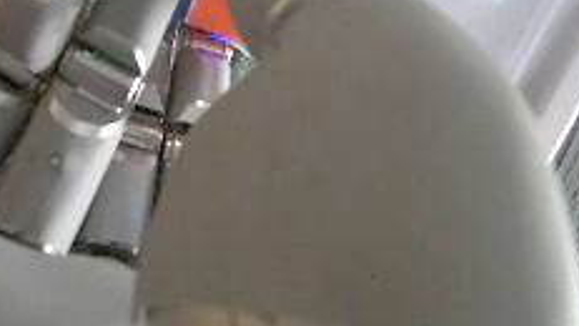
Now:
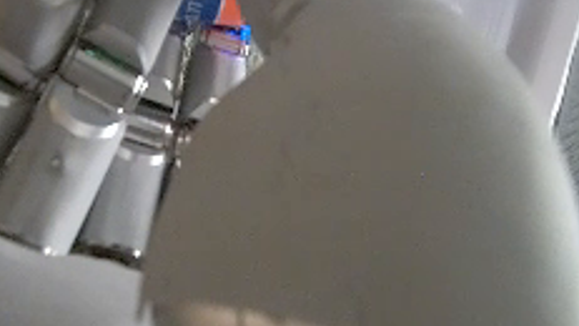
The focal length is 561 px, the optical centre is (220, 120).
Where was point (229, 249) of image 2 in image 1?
moved
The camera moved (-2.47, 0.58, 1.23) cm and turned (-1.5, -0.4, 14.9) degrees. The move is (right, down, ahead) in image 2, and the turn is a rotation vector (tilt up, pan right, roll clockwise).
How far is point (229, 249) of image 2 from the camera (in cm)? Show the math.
Match in image 1: it moved, so can't triangulate
Depth by eye ≈ 6.1 cm
